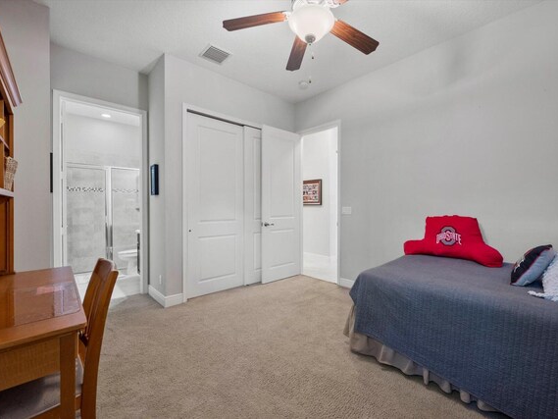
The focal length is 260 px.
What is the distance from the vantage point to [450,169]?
271 cm

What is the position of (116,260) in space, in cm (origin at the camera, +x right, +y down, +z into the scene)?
(-301, 94, 502)

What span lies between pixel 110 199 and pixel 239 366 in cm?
436

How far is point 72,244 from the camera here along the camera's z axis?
465cm

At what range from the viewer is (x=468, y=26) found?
2470 mm

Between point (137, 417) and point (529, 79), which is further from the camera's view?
point (529, 79)

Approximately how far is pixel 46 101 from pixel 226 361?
2.66m

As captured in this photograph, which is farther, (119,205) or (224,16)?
(119,205)

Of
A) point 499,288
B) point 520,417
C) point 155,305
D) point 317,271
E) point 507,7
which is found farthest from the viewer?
point 317,271

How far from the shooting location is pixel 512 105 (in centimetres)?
232

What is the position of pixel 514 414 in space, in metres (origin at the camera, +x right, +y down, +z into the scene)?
(1.20, 1.04, 1.30)

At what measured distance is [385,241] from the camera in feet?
10.6

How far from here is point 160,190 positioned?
10.5 ft

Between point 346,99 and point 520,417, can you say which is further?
point 346,99

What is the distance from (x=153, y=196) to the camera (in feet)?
11.0

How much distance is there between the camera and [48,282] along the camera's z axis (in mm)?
1442

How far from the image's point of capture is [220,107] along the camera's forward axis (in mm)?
3536

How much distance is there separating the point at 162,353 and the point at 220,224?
5.61ft

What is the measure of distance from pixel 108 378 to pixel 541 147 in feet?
12.5

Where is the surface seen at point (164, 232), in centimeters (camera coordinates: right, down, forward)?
(-133, 26, 312)

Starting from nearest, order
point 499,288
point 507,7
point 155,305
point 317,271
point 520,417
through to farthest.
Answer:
point 520,417 → point 499,288 → point 507,7 → point 155,305 → point 317,271

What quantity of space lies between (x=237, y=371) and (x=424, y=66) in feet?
11.4

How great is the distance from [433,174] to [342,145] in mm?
1292
